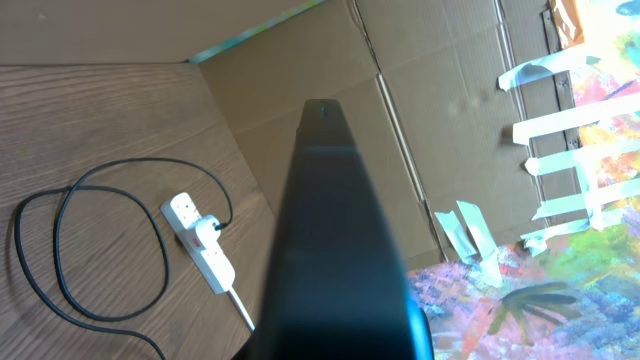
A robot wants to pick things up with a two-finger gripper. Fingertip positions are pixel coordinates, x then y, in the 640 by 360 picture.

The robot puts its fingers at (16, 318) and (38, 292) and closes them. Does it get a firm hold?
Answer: No

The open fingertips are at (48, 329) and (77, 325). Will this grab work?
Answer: No

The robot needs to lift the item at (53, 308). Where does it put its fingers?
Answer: [[50, 339], [71, 307]]

